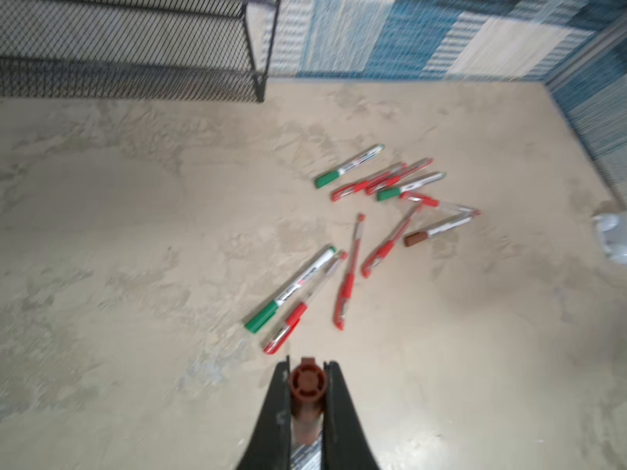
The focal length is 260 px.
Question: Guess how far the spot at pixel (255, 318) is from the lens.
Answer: Somewhere near 11.5 inches.

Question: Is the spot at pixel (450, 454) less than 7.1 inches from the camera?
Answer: No.

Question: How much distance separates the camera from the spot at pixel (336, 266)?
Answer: Maybe 13.6 inches.

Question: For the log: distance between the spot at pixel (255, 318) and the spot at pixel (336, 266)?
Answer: Around 4.7 inches, point to point.

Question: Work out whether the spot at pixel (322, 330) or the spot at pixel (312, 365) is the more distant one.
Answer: It's the spot at pixel (322, 330).

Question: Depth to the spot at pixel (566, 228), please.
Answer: The depth is 19.9 inches.

